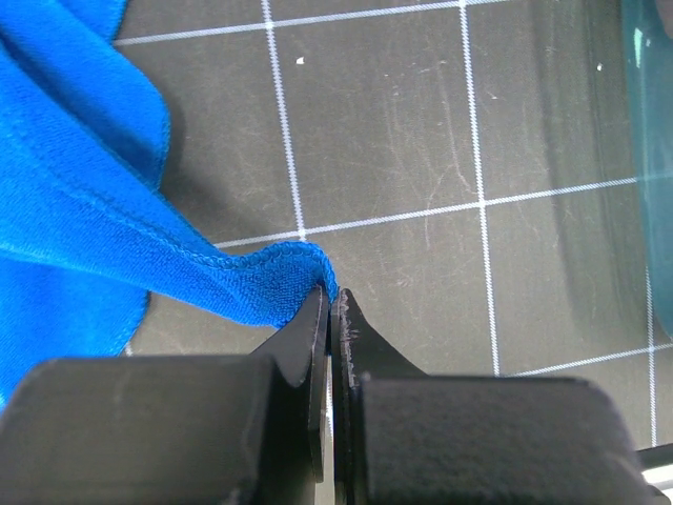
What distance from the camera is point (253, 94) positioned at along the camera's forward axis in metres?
0.215

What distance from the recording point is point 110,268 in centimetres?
16.3

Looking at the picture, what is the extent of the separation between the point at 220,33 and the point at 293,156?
0.072m

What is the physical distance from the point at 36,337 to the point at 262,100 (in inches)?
6.68

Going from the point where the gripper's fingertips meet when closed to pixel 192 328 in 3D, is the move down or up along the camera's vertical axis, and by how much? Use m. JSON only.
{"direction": "down", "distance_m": 0.025}

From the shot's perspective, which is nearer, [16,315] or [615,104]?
[16,315]

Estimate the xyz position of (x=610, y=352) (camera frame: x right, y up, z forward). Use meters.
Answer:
(0.172, -0.064, 0.258)

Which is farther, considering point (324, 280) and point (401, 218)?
point (401, 218)

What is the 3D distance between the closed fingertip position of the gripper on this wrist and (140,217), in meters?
0.082

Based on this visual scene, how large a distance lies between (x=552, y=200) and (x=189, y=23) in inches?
8.69

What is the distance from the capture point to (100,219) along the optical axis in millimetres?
160

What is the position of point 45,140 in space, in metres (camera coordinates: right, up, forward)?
(-0.116, 0.044, 0.161)

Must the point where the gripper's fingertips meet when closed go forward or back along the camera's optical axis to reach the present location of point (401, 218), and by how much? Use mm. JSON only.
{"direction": "forward", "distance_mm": 82}

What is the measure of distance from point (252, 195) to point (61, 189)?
88mm

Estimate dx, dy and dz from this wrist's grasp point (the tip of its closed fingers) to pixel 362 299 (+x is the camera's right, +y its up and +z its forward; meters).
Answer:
(0.017, -0.009, 0.086)

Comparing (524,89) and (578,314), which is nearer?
(524,89)

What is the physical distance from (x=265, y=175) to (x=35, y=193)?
10.2cm

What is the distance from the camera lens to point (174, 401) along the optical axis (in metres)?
0.032

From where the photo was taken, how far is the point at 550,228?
0.794 ft

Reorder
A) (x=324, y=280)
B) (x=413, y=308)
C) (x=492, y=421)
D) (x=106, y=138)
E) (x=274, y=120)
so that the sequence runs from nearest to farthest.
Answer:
(x=492, y=421)
(x=324, y=280)
(x=106, y=138)
(x=274, y=120)
(x=413, y=308)

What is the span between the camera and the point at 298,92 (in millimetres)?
217

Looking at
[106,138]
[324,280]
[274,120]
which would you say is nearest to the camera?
[324,280]

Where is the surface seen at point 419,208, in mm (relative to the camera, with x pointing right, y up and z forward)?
(46, 24, 232)

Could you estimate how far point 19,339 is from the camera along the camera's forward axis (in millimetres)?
208

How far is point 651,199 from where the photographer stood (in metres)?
0.245

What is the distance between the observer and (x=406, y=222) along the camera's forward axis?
9.14 inches

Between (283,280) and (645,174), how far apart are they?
0.757ft
